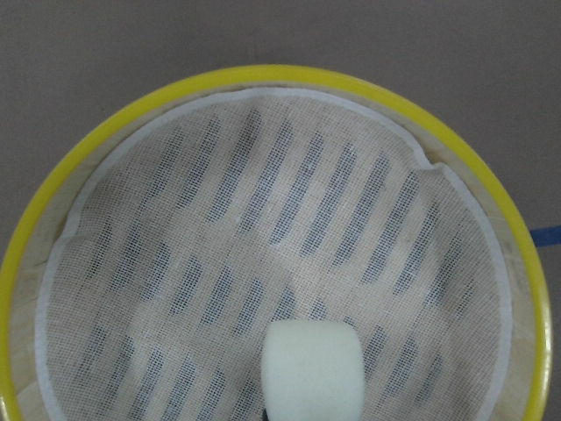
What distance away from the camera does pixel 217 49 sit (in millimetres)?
209

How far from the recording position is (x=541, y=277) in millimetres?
155

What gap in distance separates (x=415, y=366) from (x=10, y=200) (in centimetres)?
22.4

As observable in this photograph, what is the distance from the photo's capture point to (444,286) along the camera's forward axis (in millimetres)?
189

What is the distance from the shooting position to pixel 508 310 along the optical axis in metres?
0.173

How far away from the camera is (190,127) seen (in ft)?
0.574

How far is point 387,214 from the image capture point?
0.613ft

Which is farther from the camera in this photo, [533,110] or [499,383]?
[533,110]

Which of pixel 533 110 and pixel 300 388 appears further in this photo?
pixel 533 110

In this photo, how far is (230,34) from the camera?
208 millimetres

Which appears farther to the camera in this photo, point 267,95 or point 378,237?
point 378,237

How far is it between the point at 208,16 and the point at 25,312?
0.532 ft

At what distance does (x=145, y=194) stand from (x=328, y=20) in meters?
0.126

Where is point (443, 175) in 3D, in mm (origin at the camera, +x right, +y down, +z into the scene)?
(69, -16, 173)

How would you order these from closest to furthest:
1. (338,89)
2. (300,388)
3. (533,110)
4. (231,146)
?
(300,388), (338,89), (231,146), (533,110)

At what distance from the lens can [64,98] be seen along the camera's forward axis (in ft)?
0.696

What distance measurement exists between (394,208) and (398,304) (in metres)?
0.046

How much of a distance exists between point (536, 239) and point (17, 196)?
0.896ft

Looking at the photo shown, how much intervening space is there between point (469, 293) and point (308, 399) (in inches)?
4.02

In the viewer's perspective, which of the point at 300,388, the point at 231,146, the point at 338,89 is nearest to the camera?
the point at 300,388

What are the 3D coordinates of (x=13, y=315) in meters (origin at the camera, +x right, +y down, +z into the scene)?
(-0.106, 0.041, 0.161)

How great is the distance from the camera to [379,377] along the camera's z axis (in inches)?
7.62

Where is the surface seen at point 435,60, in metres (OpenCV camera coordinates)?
(0.079, -0.078, 0.207)
